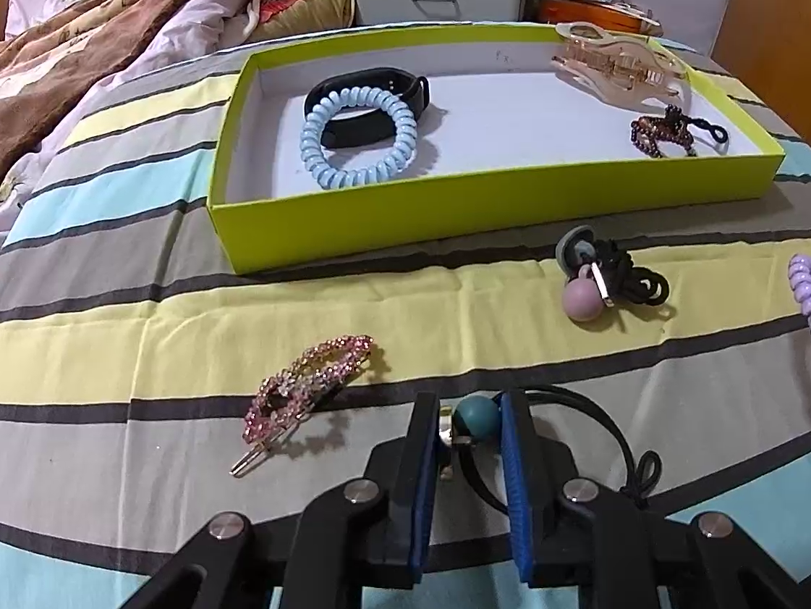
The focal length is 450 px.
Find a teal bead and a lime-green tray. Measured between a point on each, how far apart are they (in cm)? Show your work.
Teal bead: at (476, 410), depth ~ 11.9 cm
Lime-green tray: at (303, 227), depth ~ 14.6 cm
Gap across the image ~ 8.0 cm
Depth gap = 14.6 - 11.9 = 2.7 cm
Distance = sqrt(gap across the image**2 + depth gap**2) = sqrt(8.0**2 + 2.7**2) = 8.4 cm
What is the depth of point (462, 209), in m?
0.161
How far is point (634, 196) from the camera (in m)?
0.183
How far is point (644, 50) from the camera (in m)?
0.233
